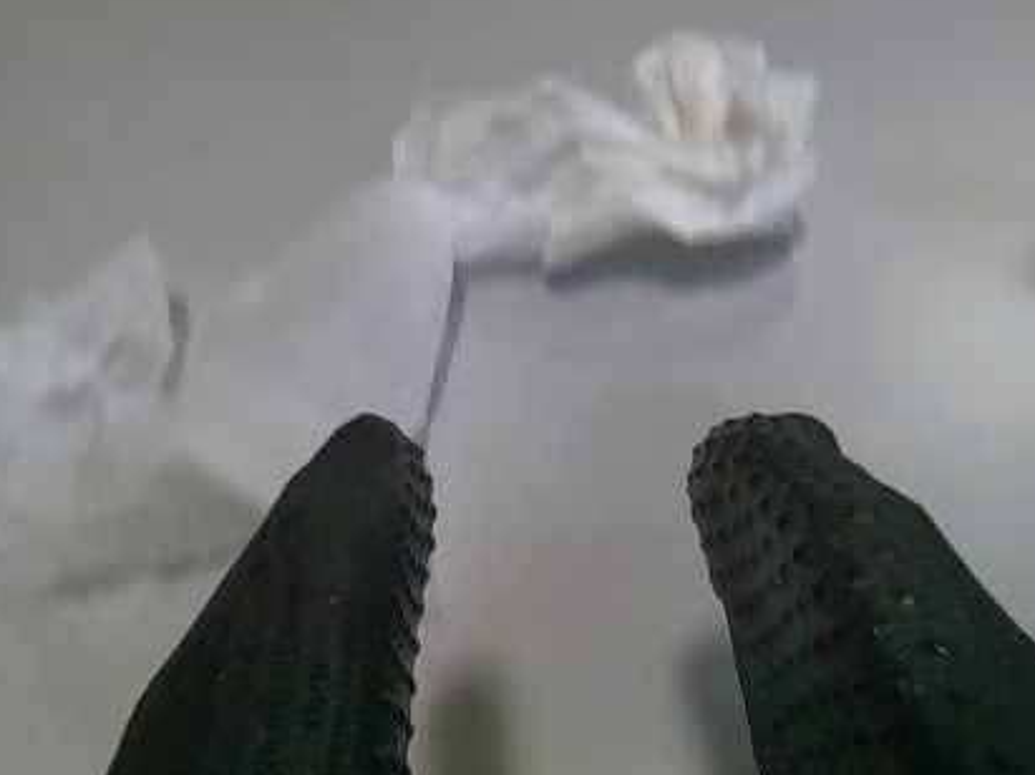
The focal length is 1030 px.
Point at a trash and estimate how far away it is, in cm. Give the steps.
Location: (552, 174)
Endpoints: (423, 186), (813, 120)
Apparent size = sqrt((813 - 423)^2 + (186 - 120)^2) = 396 px
True size ≈ 9.1 cm
Depth = focal length * true size / apparent size = 1030 * 9.1 / 396 = 23.7 cm
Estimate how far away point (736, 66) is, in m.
0.239
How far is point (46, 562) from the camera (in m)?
0.203
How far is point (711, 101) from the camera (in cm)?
23.4
